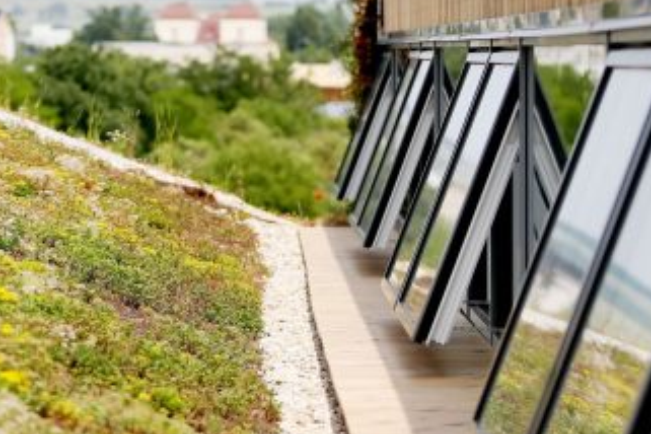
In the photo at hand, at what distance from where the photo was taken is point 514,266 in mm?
9865

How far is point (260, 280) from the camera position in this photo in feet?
47.5

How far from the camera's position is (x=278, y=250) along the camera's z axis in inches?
669

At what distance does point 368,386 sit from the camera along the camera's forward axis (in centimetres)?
956

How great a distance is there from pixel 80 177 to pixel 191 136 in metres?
38.3

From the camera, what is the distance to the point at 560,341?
20.3ft

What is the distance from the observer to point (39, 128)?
20389mm

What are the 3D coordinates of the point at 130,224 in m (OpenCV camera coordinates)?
(-1.86, 0.07, 14.23)

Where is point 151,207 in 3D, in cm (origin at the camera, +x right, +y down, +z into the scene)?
(-184, -10, 1580)

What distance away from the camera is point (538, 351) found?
21.8 ft

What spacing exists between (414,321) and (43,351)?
2.87 metres

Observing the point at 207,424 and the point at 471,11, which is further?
the point at 471,11

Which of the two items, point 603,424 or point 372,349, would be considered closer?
point 603,424

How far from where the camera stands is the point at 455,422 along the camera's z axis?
863 centimetres

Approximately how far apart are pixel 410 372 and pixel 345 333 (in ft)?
4.93

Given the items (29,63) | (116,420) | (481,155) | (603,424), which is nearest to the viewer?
(603,424)

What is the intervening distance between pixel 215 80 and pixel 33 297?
56003mm

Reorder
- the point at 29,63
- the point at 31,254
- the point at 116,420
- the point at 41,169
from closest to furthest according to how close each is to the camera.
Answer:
the point at 116,420 → the point at 31,254 → the point at 41,169 → the point at 29,63

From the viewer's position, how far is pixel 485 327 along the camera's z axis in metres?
10.9

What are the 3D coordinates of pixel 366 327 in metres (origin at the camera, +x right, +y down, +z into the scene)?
(0.31, 0.85, 11.68)

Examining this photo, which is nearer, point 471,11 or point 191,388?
point 191,388

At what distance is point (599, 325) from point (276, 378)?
4629 mm

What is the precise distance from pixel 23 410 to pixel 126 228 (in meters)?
6.77
